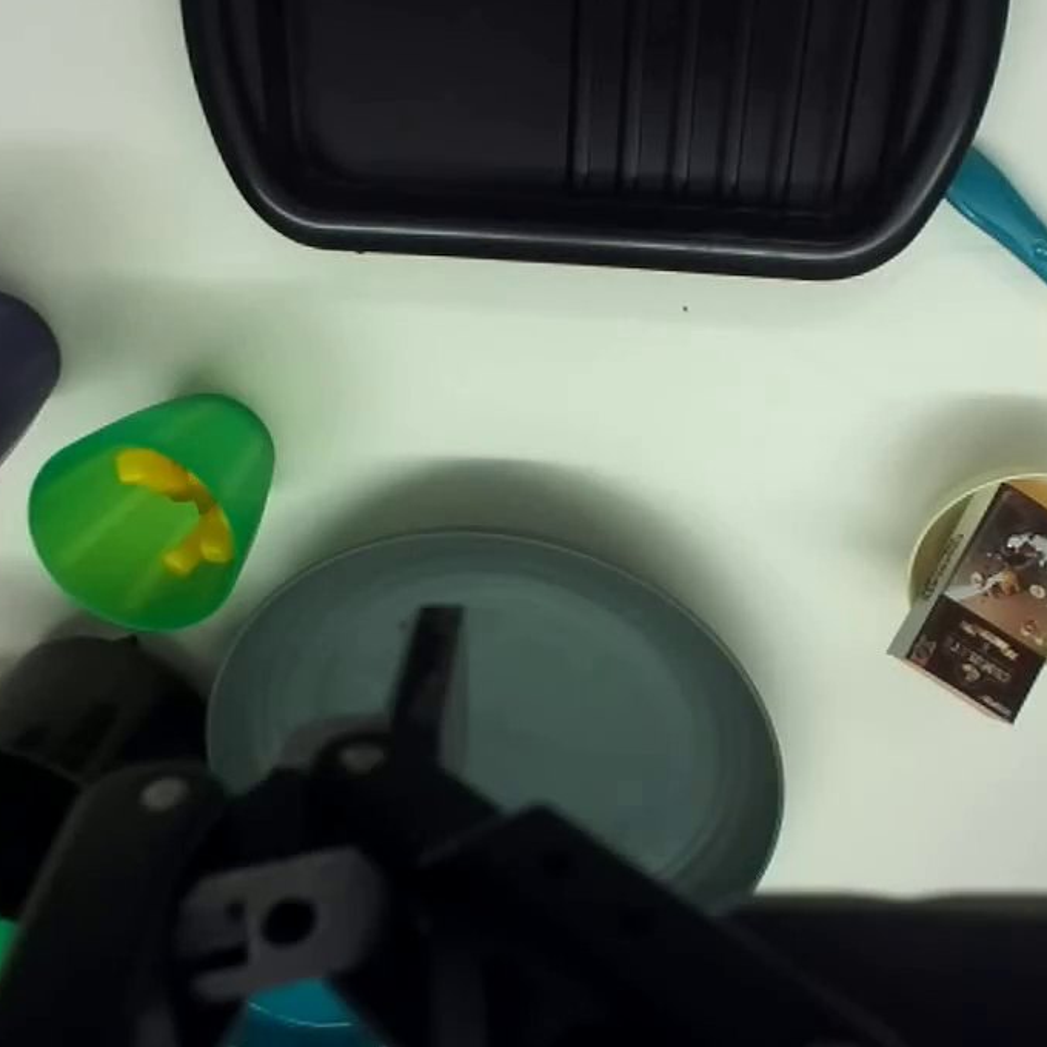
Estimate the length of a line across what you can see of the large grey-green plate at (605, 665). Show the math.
Physical span ≈ 23.0 cm
Opposite edges: (241, 625), (781, 760)
Span in pixels = √((781 - 241)² + (760 - 625)²) = 557 px
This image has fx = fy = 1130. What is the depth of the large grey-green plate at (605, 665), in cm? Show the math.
Distance from the camera = focal length · physical span / span in pixels = 1130 · 23.0 / 557 = 46.7 cm
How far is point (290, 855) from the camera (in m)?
0.112
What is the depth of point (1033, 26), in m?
0.361
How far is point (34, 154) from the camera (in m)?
0.423
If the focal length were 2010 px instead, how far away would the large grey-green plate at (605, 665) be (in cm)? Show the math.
Distance from the camera = focal length · physical span / span in pixels = 2010 · 23.0 / 557 = 83.0 cm
